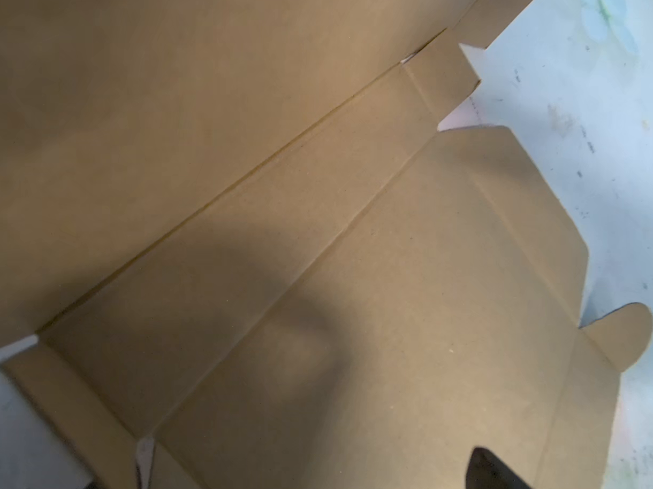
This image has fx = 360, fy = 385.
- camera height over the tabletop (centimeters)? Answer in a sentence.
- It's 13.3 cm up.
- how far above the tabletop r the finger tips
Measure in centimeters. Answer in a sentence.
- I'd estimate 3.9 cm.
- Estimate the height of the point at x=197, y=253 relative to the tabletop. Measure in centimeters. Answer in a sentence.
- It's 0.0 cm up.
